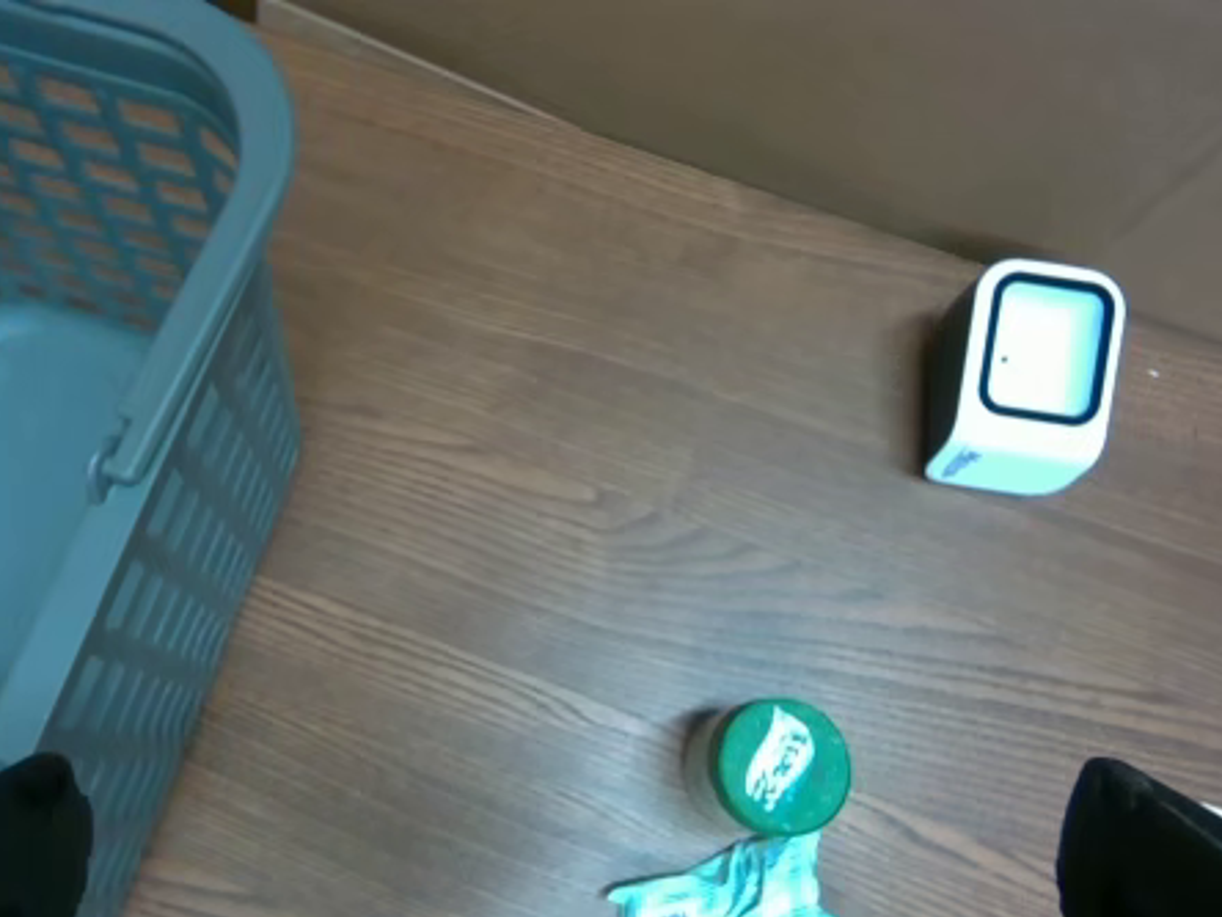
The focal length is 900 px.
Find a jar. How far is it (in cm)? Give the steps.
Location: (766, 753)
Endpoints: (758, 700), (777, 837)
Size in pixels = √((777 - 758)² + (837 - 700)²) = 138 px
True size ≈ 6.4 cm
Distance from the camera = focal length · true size / size in pixels = 900 · 6.4 / 138 = 41.7 cm
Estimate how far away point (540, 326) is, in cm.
59.4
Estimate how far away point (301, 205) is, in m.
0.614
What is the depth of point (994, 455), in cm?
52.8
